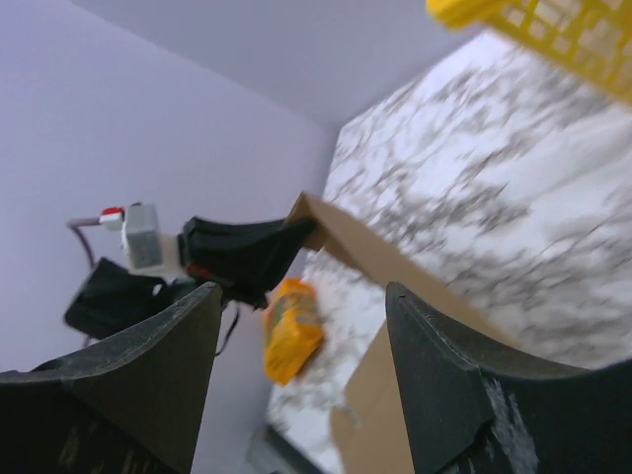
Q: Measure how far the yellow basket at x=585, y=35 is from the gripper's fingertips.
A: 26.9 cm.
